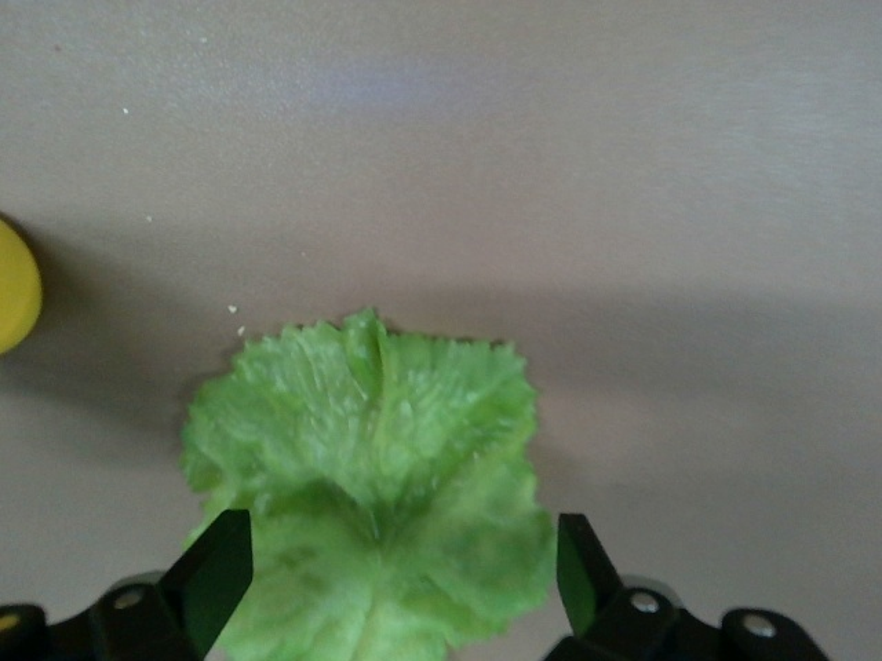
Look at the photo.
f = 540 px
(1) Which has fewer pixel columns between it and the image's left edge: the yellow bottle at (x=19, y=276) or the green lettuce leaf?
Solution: the yellow bottle
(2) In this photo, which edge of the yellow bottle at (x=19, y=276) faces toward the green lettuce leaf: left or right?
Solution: right
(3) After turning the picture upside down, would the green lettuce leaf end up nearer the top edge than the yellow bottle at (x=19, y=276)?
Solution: yes
